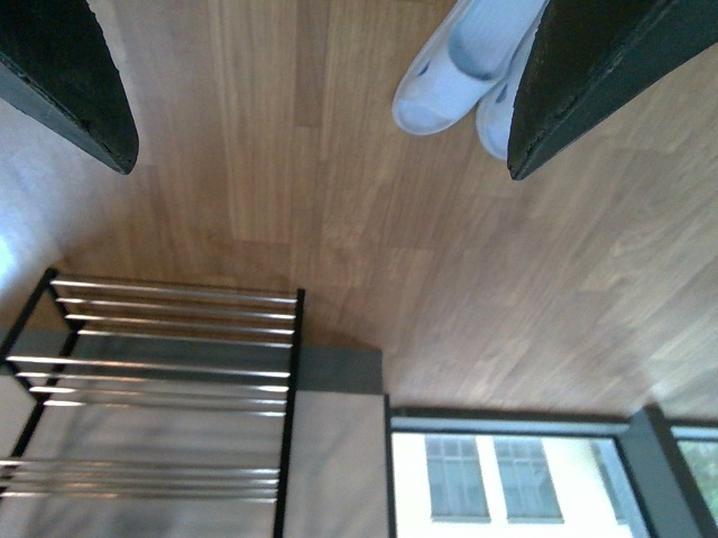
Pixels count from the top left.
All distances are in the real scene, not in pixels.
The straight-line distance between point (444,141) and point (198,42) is 0.367 m.
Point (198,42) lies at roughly 0.570 m from the camera.
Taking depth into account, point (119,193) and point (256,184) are 0.232 m apart.
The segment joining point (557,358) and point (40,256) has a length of 1.246 m.
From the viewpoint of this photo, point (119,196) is 0.744 m away.
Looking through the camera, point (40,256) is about 0.864 m away.
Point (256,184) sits 0.728 m from the camera.
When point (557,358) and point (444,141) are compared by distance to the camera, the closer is point (444,141).
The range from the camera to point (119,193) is 0.740 m.
